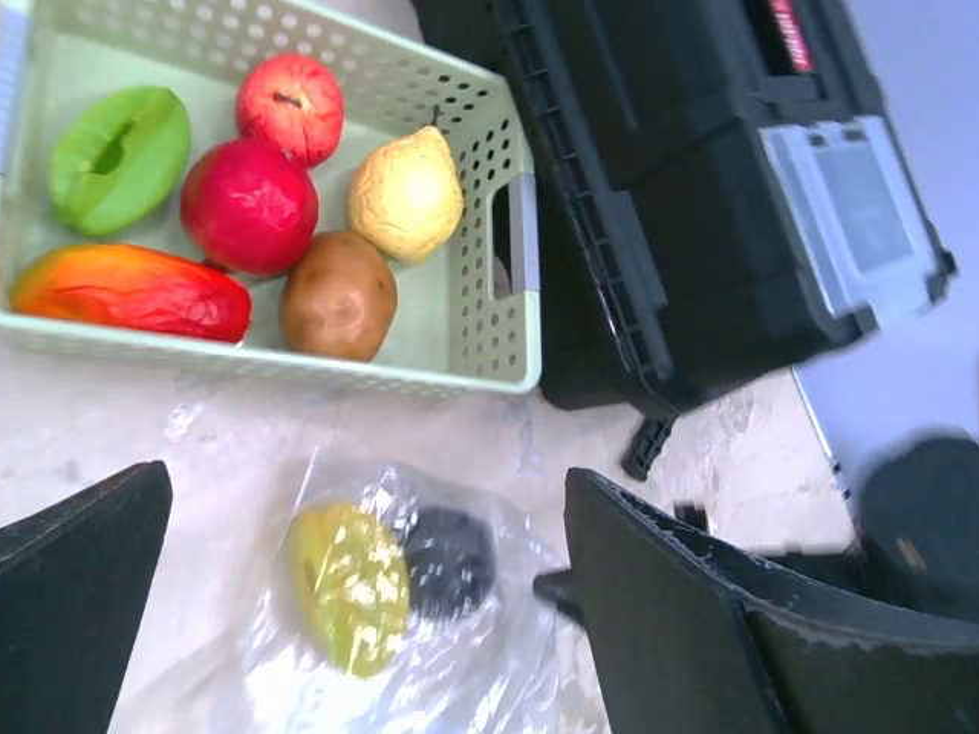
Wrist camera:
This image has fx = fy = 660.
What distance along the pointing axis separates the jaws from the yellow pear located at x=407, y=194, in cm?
26.2 cm forward.

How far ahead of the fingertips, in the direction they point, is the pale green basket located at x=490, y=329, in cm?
22.2 cm along the approach axis.

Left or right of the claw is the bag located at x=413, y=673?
Right, that's it.

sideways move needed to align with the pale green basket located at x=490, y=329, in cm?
6.7 cm right, roughly.

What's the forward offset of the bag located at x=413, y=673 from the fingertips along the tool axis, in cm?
Estimated 5.1 cm.

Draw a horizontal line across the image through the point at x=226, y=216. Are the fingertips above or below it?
The fingertips appear below the point at x=226, y=216 in the image.

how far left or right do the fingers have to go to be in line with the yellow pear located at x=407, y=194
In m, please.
Should be 0.013 m right.

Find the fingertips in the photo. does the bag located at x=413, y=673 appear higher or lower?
In the photo, the bag located at x=413, y=673 appears lower than the fingertips.

